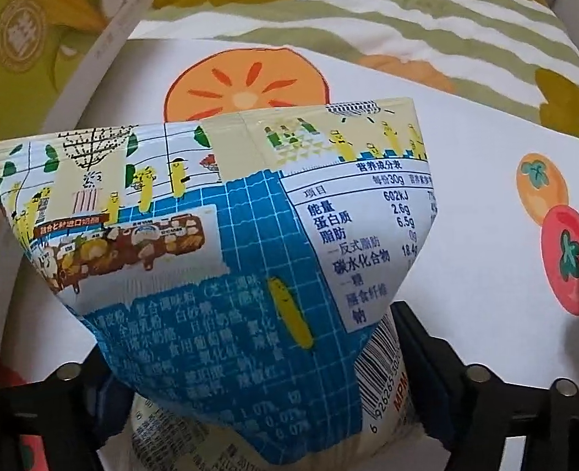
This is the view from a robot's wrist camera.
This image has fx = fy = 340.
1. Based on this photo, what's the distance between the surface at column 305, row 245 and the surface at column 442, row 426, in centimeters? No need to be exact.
6 centimeters or so.
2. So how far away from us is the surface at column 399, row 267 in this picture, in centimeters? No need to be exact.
Somewhere near 7 centimeters.
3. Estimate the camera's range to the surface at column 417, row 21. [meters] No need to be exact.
Roughly 0.42 meters from the viewpoint.
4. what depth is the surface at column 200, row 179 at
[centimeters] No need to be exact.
Looks like 7 centimeters.
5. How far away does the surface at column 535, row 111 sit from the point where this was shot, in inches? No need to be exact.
About 15 inches from the camera.
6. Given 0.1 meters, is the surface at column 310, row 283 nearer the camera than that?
Yes
